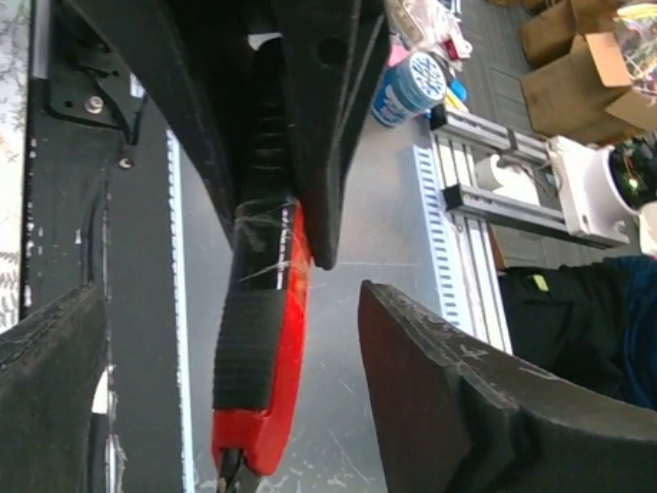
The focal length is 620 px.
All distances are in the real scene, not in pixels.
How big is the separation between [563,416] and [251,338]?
0.293 ft

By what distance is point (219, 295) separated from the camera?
0.521m

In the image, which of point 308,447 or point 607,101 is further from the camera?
point 607,101

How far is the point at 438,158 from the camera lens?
81.0cm

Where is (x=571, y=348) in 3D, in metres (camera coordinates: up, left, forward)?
(-0.148, -0.349, 0.959)

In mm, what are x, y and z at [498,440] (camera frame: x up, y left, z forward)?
(-21, -18, 71)

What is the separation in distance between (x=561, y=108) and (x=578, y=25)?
519 millimetres

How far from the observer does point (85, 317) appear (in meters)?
0.117

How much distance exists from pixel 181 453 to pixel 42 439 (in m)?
0.391

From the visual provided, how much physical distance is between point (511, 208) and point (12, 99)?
2.092ft

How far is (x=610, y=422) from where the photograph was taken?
0.233 ft

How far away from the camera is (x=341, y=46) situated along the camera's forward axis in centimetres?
14.1

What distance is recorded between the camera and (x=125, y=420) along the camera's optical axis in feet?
1.421

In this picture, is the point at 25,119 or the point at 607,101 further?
the point at 607,101

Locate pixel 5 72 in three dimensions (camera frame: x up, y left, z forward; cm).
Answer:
(13.4, 25.0, 44.0)

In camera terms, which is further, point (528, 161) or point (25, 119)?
point (528, 161)

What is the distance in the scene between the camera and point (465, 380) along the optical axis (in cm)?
8.8

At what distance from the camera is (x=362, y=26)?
0.174 metres

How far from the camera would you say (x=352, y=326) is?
2.047 feet

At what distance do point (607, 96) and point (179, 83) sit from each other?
9.476 feet

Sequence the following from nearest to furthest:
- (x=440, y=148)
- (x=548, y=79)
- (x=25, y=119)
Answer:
(x=25, y=119) < (x=440, y=148) < (x=548, y=79)

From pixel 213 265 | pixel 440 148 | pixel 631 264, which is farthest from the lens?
pixel 631 264

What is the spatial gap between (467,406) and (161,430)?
41.2 cm
